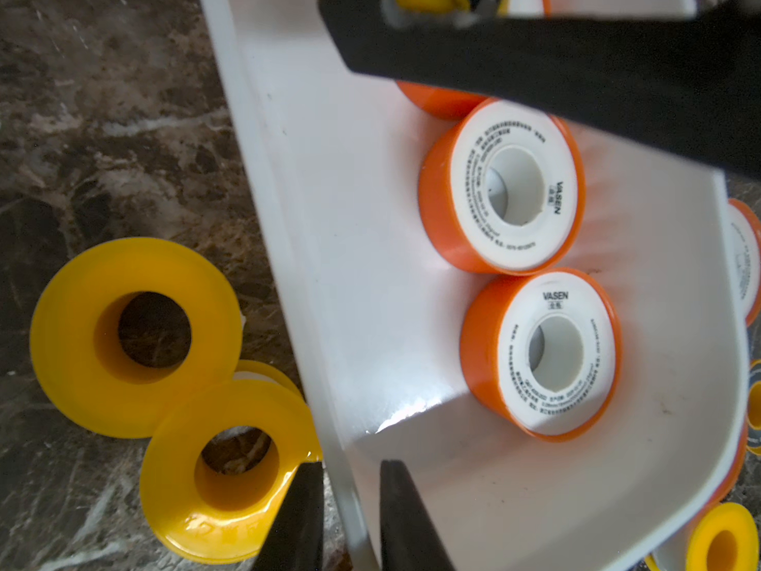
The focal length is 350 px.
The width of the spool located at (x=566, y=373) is 76mm.
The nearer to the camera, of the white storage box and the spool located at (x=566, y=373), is the white storage box.
